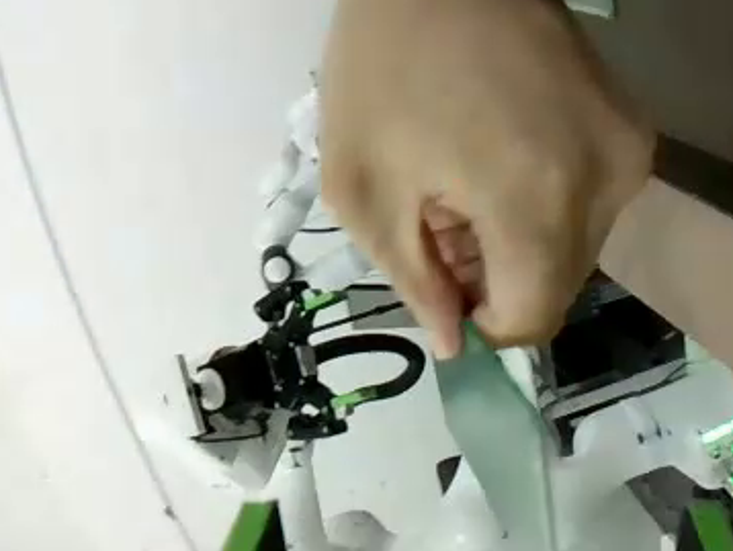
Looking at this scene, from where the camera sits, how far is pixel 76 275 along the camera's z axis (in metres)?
3.237

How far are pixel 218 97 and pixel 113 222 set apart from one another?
2.387ft

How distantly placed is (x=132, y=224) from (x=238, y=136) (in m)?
0.624

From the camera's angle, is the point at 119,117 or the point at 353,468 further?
the point at 353,468

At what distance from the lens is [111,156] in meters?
3.082

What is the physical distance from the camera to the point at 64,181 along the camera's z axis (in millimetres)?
3070

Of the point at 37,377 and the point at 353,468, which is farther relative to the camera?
the point at 353,468

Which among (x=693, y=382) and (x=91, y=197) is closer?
(x=693, y=382)

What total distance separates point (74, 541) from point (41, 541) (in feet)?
0.651

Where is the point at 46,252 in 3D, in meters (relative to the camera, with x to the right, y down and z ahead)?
(-1.484, -0.115, 3.174)

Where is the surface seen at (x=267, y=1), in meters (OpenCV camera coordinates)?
(-0.448, -1.172, 2.989)

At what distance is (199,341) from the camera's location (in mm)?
3496

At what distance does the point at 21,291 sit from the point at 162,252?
721 millimetres

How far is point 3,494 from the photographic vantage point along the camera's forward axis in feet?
11.699

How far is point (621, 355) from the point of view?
2554 mm

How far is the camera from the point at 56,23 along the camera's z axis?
9.187ft

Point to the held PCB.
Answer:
[510,447]

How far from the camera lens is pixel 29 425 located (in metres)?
3.465
